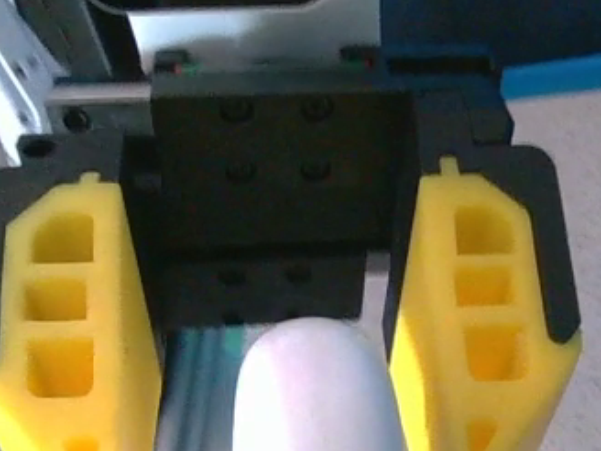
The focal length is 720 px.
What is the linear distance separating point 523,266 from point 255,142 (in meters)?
0.060

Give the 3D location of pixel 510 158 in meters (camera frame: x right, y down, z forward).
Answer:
(0.040, -0.012, 0.138)

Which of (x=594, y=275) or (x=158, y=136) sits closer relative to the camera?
(x=158, y=136)

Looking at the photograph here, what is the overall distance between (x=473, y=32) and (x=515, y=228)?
0.681m

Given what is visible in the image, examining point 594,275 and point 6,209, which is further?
point 594,275

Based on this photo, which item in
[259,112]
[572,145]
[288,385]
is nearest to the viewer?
[288,385]

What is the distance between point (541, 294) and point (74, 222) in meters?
0.083

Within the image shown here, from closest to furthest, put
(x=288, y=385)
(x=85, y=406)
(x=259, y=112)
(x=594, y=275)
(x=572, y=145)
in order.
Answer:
1. (x=288, y=385)
2. (x=85, y=406)
3. (x=259, y=112)
4. (x=594, y=275)
5. (x=572, y=145)

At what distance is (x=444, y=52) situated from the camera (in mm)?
161

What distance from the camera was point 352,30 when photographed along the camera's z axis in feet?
0.525

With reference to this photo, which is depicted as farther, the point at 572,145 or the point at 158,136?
the point at 572,145

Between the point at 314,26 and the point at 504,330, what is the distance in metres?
0.078

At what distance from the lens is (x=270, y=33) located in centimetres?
16.0

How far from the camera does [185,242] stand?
0.165m

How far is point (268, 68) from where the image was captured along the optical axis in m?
0.155

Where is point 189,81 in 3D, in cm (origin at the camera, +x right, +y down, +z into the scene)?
(-2.2, -2.8, 14.9)

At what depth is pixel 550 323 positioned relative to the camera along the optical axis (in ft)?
0.391

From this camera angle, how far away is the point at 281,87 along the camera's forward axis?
0.483ft

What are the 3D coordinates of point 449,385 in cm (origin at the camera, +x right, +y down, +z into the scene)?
(2.4, 2.6, 11.3)

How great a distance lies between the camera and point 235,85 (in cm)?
14.8

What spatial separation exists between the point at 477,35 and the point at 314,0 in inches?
26.86

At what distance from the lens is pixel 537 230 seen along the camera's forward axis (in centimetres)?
12.9

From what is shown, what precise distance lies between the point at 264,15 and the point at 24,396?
0.092 m
